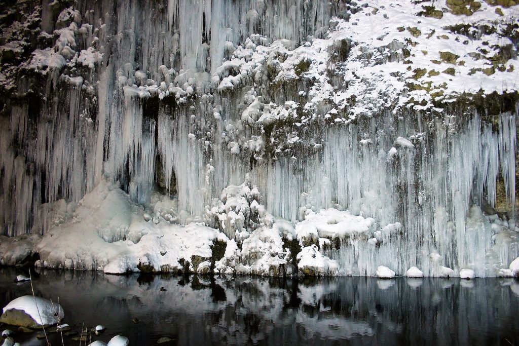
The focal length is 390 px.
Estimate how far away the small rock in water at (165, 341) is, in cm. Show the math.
Edge pixels: (156, 342), (172, 339)
Real size ≈ 29.2 cm
Size in pixels = √((172 - 156)² + (342 - 339)²) = 16 px
Distance from the camera = focal length × real size / size in pixels = 390 × 29.2 / 16 = 711.8 cm
